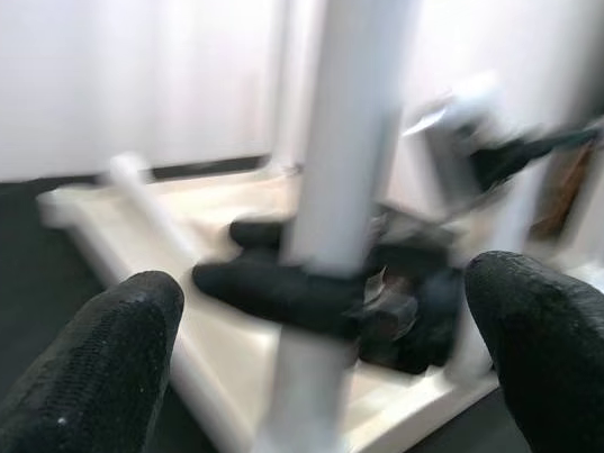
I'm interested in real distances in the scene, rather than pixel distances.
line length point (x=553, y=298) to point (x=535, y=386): 15 millimeters
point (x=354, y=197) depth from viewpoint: 166 millimeters
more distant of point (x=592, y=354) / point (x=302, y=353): point (x=302, y=353)
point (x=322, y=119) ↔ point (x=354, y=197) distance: 30 millimeters
